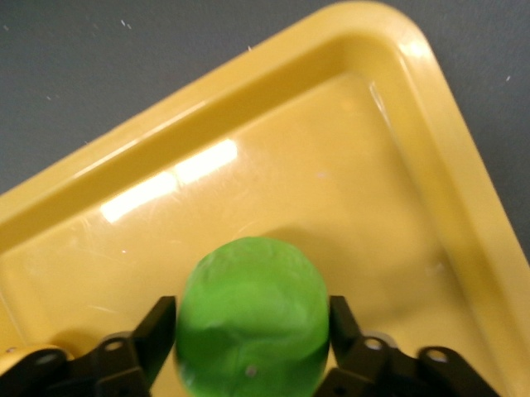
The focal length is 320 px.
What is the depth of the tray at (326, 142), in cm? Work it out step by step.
Actual span ≈ 22.8 cm
Opposite edges: (54, 164), (500, 204)
Span in the image = √((500 - 54)² + (204 - 164)²) = 448 px
Depth = focal length × actual span / span in the image = 320 × 22.8 / 448 = 16.3 cm
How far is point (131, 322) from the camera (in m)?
0.207
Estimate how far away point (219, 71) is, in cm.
15.8
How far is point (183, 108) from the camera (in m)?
0.164
